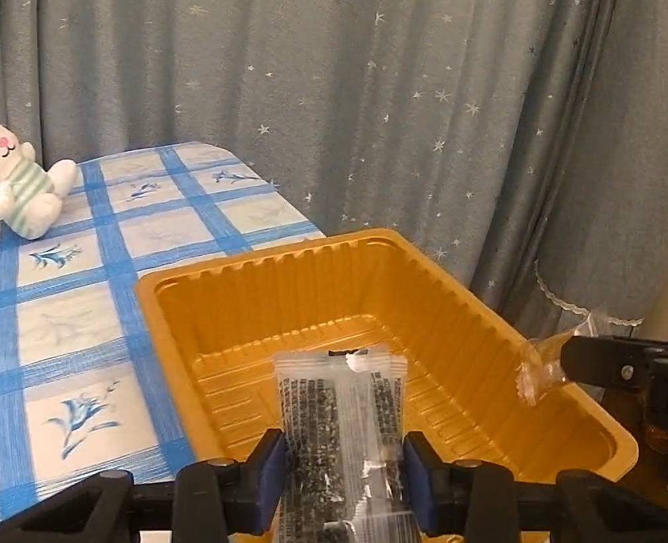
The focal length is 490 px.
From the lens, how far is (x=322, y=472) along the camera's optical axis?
5.30 inches

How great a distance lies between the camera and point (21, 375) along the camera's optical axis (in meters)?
0.310

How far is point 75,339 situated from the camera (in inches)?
13.68

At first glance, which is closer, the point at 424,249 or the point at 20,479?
the point at 20,479

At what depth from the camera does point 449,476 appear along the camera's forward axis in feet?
0.324

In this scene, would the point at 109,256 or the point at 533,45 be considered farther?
the point at 533,45

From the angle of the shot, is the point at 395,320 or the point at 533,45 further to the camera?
the point at 533,45

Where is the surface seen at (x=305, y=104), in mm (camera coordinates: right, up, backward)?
(-52, 297, -843)

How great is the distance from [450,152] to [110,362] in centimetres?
91.8

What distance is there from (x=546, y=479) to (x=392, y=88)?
0.894 m

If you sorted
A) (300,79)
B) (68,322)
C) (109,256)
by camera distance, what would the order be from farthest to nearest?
(300,79) > (109,256) > (68,322)

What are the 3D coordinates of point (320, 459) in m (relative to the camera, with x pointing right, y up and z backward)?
(-0.004, -0.055, -0.137)

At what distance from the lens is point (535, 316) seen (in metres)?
1.268

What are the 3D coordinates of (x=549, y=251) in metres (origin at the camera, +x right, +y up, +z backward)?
(0.573, 0.064, -1.234)

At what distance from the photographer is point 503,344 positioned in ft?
1.000

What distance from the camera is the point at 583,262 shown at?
43.88 inches

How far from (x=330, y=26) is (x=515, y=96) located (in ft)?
1.536

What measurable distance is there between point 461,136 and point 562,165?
1.261 feet

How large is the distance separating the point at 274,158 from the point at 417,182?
0.385 meters

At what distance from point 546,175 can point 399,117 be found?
1.685ft

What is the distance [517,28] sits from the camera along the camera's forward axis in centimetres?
92.5

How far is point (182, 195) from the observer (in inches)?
22.66

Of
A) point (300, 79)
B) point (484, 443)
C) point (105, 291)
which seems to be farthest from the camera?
point (300, 79)
